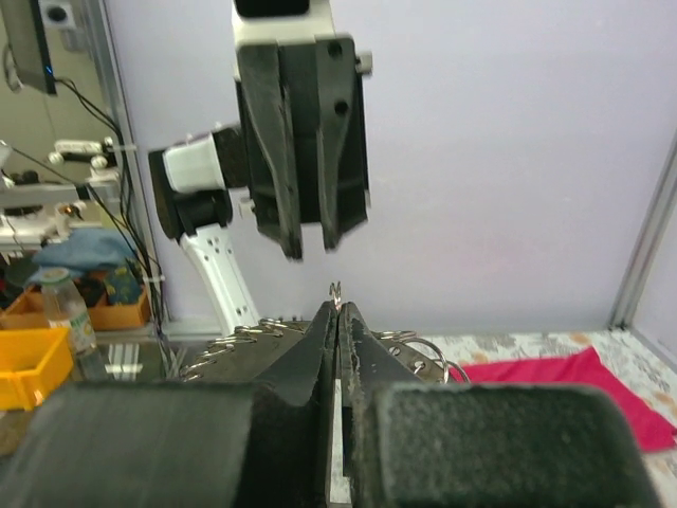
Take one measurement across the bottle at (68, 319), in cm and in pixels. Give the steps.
Real span: about 16.8 cm
Edge pixels: (51, 268), (80, 355)
Apparent span = sqrt((80 - 51)^2 + (355 - 268)^2) = 92 px
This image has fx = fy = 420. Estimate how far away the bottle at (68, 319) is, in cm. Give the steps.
Depth = focal length * real span / apparent span = 420 * 16.8 / 92 = 76.7 cm
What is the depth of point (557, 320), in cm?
94.3
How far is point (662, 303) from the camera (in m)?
0.83
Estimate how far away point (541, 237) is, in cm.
84.9
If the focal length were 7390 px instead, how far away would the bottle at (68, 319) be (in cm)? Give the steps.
Depth = focal length * real span / apparent span = 7390 * 16.8 / 92 = 1349.5 cm
